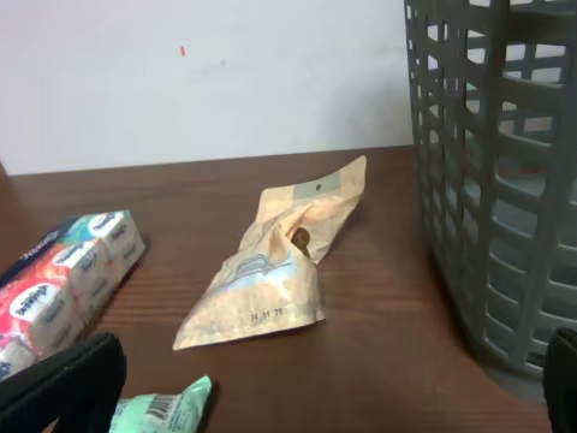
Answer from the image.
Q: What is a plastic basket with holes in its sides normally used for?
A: It is normally used for holding or carrying things such as laundry.
Q: How far does the camera sit from pixel (279, 338)?
A: about 12.5 in
Q: Need depth of the beige pouch at pixel (275, 260) from the camera.
A: about 12.6 in
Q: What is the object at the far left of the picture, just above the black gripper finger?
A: It is a plastic-wrapped multipack of small tissue packs.
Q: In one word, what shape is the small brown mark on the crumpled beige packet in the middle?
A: Round
